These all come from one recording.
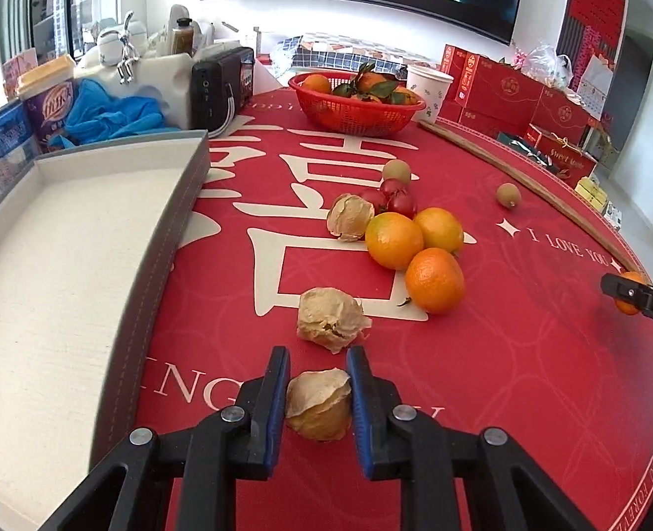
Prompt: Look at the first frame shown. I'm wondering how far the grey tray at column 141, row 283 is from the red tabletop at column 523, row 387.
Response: 21.0 cm

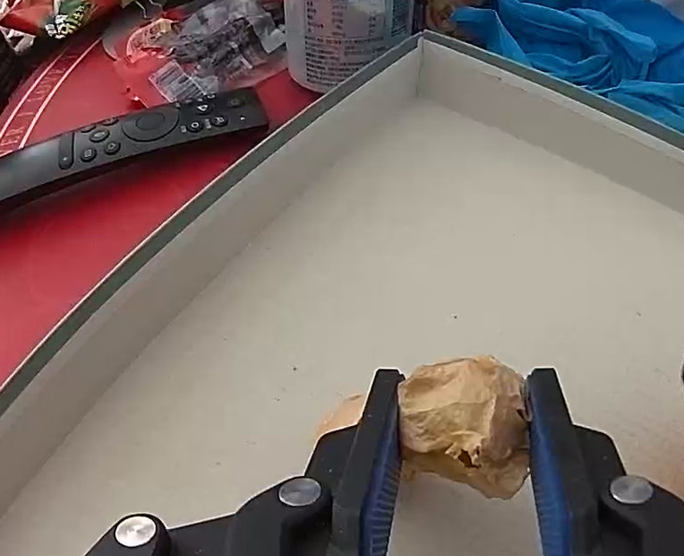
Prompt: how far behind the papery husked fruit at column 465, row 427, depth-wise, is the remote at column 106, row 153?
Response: 12.2 cm

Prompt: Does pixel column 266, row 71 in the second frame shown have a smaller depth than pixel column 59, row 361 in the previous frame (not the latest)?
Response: No

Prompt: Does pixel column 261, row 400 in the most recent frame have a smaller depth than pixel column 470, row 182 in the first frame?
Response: Yes

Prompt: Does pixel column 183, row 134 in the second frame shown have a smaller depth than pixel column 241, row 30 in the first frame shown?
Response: Yes

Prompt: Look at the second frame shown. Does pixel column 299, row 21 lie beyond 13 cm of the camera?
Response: Yes

